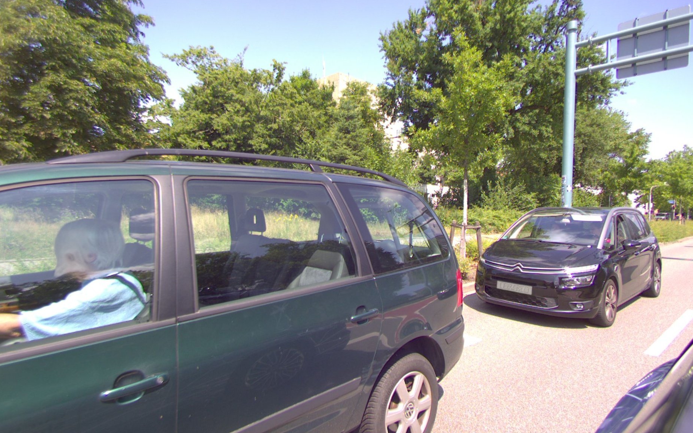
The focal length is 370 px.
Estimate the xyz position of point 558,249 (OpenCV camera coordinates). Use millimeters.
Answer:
(2991, 455, 5317)

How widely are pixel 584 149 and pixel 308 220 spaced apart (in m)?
38.3

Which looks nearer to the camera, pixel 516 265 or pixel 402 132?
pixel 516 265

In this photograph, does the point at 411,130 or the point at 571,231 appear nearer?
the point at 571,231

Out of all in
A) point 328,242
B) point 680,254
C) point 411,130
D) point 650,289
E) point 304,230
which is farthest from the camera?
point 680,254

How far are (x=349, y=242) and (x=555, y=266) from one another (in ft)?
10.1

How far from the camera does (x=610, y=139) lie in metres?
34.2

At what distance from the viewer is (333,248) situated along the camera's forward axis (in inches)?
148

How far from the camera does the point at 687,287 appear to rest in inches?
302

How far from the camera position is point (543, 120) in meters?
23.4

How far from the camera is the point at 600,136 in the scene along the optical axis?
3226cm

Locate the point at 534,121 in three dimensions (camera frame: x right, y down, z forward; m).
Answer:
(11.80, -5.78, 23.49)

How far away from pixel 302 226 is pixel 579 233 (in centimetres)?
741

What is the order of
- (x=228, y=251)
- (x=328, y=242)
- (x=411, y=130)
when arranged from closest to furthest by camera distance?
(x=228, y=251), (x=328, y=242), (x=411, y=130)

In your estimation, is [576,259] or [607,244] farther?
[607,244]

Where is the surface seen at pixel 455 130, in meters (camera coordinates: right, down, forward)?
(2.53, -1.94, 8.65)

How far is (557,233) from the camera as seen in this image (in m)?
6.97

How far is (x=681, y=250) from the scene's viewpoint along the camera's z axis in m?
15.2

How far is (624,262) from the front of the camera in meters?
5.51

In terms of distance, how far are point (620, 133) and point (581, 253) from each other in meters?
39.8

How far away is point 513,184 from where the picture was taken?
2539 cm

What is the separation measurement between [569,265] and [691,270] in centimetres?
817

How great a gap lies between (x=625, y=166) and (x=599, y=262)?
16117mm
